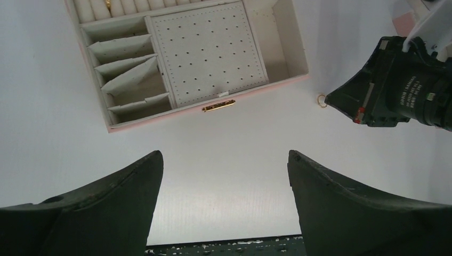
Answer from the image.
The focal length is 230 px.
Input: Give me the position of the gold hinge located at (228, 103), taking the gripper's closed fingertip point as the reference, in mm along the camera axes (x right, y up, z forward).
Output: [3, 45, 101]
